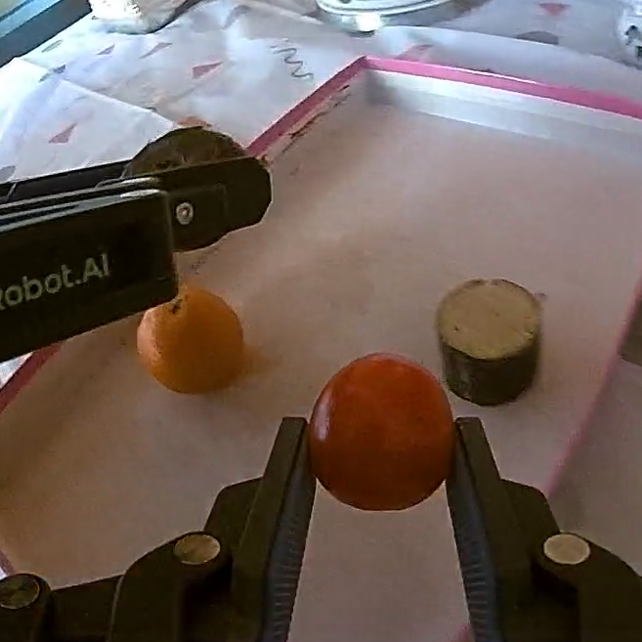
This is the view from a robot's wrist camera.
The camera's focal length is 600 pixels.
1. Suppose a leash fixed at the camera lets a toy go as far as the large orange citrus fruit at <188, 339> at most. Could the toy get to the red tomato-like fruit at <383, 431>?
Yes.
2. Splitting the picture with one vertical line so the large orange citrus fruit at <188, 339> and the red tomato-like fruit at <383, 431> land on different sides, which side gets the red tomato-like fruit at <383, 431>: right or left?
Right.
3. If a cover slid in from the right edge of the image, would the large orange citrus fruit at <188, 339> be hidden before or after the red tomato-like fruit at <383, 431>?
After.
4. Under the convention that brightness falls off with distance from the lens in a depth image, which object shows up more dimly, the red tomato-like fruit at <383, 431> or the large orange citrus fruit at <188, 339>?
The large orange citrus fruit.
